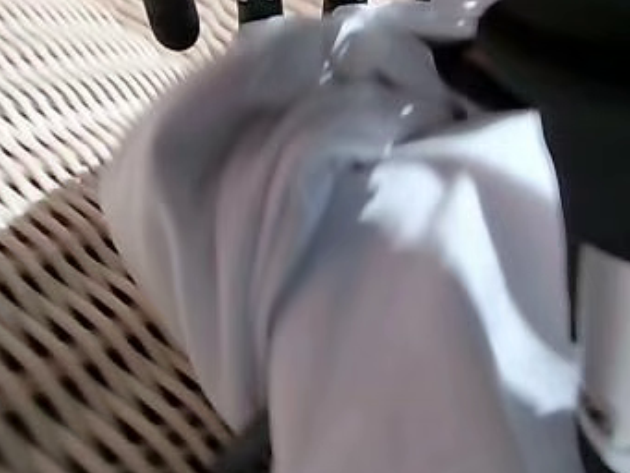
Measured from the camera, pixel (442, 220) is 10.6 cm away.
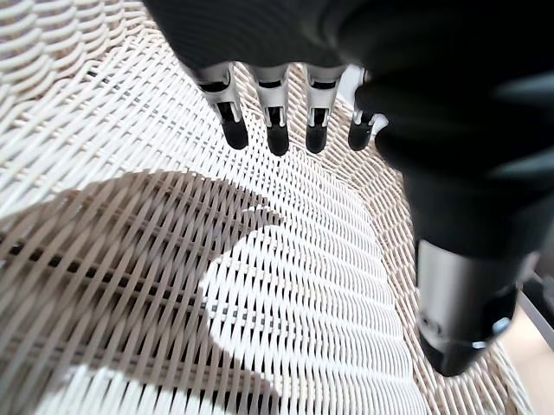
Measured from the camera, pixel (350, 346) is 18.6 cm away.
